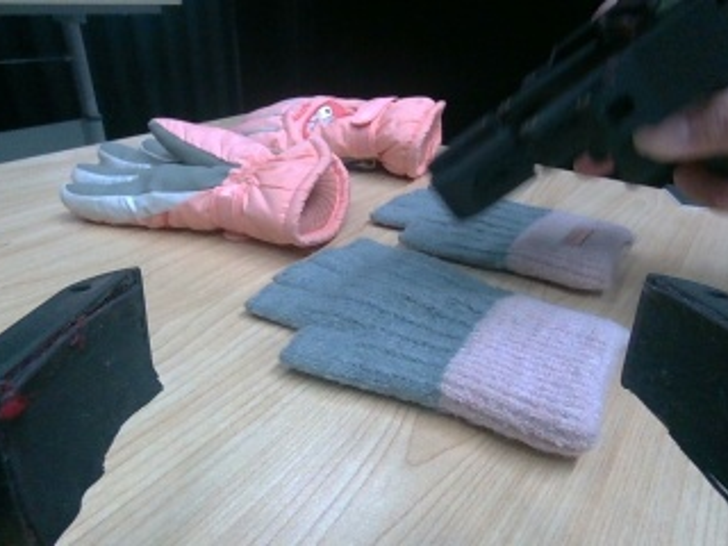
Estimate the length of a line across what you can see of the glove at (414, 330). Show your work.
Real span ≈ 15.1 cm
Opposite edges: (273, 284), (604, 392)
Apparent span = √((604 - 273)² + (392 - 284)²) = 348 px
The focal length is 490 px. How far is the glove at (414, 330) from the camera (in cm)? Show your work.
Distance = focal length × real span / apparent span = 490 × 15.1 / 348 = 21.3 cm
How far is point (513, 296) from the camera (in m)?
0.222
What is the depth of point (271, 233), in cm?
28.3
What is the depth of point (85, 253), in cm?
29.2
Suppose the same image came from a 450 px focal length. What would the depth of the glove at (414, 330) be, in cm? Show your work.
Distance = focal length × real span / apparent span = 450 × 15.1 / 348 = 19.5 cm
